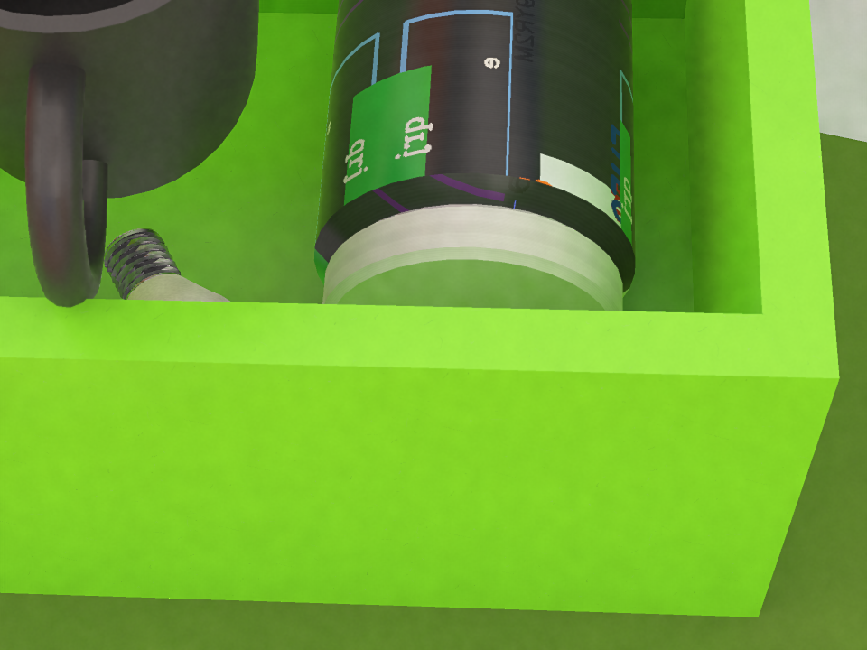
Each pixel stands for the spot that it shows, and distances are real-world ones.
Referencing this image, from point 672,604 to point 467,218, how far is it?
0.354 ft

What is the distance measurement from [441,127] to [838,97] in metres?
0.157

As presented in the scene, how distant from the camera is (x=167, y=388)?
1.125ft

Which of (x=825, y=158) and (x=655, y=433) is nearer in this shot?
(x=655, y=433)

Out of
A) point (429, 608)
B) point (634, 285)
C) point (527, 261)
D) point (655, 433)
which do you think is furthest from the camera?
point (634, 285)

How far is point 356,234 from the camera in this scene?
1.348ft

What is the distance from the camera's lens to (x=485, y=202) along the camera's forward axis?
0.402 meters

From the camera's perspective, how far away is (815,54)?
1.706ft

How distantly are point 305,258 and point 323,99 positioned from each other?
5.5cm

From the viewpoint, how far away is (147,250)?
1.505 feet

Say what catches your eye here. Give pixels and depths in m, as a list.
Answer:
- mug (134, 116): 0.349 m

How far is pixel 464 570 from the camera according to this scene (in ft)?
1.356

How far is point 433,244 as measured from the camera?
396mm

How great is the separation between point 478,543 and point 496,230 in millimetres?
71

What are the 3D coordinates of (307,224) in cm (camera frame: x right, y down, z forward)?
(-3.5, -2.8, 49.0)

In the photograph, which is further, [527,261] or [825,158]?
[825,158]

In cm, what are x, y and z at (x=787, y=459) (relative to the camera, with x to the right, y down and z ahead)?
(7.1, 2.7, 35.7)

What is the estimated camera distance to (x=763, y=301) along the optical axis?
33.6 cm
